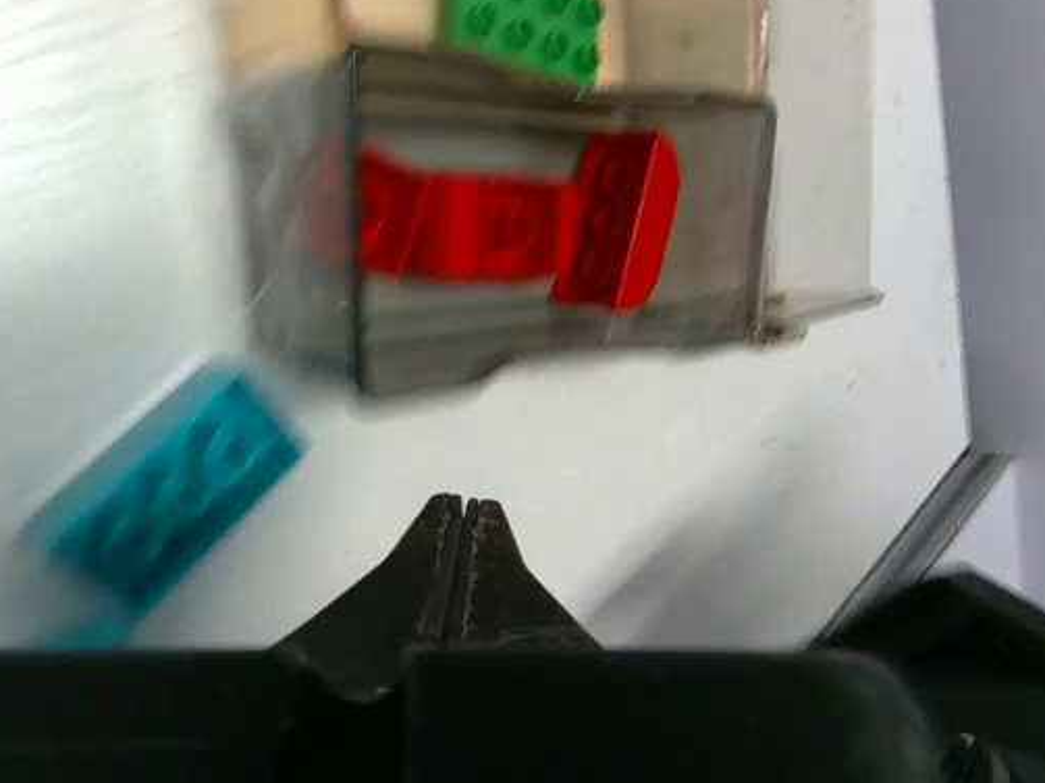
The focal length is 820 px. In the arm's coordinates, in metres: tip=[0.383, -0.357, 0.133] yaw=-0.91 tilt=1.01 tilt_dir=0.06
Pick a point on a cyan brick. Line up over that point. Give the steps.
Cyan brick: at (169, 480)
Going straight down, the gripper lands at: (249, 459)
Gap right in the picture ≈ -0.020 m
Gap up in the picture ≈ -0.003 m
Picture right, in the arm's axes = (cos(yaw), sin(yaw)) = (cos(-0.91), sin(-0.91)) = (0.614, -0.790)
Picture up, in the arm's axes = (-sin(yaw), cos(yaw)) = (0.790, 0.614)
Move = gap right * picture right + gap up * picture up = -0.020 * (0.614, -0.790) + (-0.003) * (0.790, 0.614) = (-0.015, 0.014) m
New position = tip + move = (0.383, -0.357) + (-0.015, 0.014) = (0.368, -0.343) m
Length of the move = sqrt((-0.015)^2 + 0.014^2) = 0.021 m
Lined up before moving (within 0.02 m)? 0.021 >= 0.02, so no
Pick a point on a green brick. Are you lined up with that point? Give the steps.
Green brick: at (522, 9)
Going straight down, the gripper lands at: (249, 459)
Gap right in the picture ≈ 0.098 m
Gap up in the picture ≈ 0.139 m
Picture right, in the arm's axes = (cos(yaw), sin(yaw)) = (cos(-0.91), sin(-0.91)) = (0.614, -0.790)
Picture up, in the arm's axes = (-sin(yaw), cos(yaw)) = (0.790, 0.614)
Move = gap right * picture right + gap up * picture up = 0.098 * (0.614, -0.790) + 0.139 * (0.790, 0.614) = (0.170, 0.008) m
New position = tip + move = (0.383, -0.357) + (0.170, 0.008) = (0.553, -0.349) m
Length of the move = sqrt(0.170^2 + 0.008^2) = 0.170 m
Lined up (within 0.02 m)? 0.170 >= 0.02, so no
